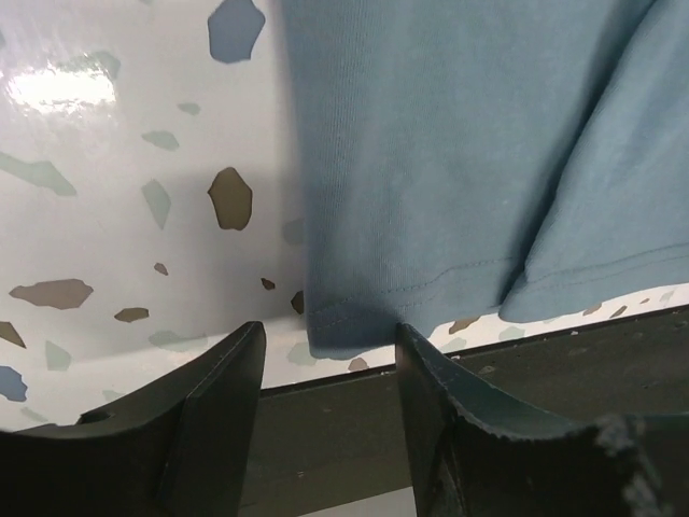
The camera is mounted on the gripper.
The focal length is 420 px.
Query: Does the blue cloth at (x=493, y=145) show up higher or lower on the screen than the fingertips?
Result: Higher
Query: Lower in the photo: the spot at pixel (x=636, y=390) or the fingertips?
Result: The spot at pixel (x=636, y=390)
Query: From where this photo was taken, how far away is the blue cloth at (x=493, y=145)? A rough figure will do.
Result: 0.14m
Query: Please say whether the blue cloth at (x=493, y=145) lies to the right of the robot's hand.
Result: Yes
